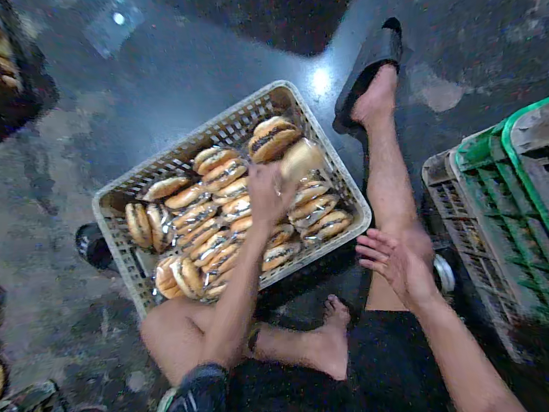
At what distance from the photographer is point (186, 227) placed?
663mm

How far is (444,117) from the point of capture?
2.151 ft

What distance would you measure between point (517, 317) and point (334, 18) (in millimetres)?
903

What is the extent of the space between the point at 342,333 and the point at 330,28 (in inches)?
33.07

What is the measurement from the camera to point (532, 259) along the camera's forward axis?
0.43 meters

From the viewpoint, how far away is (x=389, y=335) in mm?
456

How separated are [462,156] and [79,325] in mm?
896

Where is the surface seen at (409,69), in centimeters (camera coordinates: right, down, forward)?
(38.6, -39.2, 67.1)

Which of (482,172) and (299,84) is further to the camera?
(299,84)

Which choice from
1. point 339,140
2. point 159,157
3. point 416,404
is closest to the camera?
point 416,404

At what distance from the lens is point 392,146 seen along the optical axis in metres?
0.58

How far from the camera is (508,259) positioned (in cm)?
48.2

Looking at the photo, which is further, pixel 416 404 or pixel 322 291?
pixel 322 291

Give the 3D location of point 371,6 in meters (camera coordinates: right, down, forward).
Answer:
(0.268, -0.553, 0.651)

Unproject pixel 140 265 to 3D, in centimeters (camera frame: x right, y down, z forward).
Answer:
(-38.6, 17.0, 67.4)

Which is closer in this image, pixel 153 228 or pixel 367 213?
pixel 367 213

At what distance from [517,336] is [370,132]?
59.1 centimetres

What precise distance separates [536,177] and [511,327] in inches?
16.17

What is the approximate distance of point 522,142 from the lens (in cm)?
36.8

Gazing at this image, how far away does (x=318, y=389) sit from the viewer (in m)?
0.46

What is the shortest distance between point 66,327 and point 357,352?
58.9cm

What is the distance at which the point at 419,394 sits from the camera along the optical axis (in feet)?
1.29

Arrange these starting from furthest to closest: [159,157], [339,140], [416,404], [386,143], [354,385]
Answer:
[339,140] > [159,157] > [386,143] > [354,385] > [416,404]
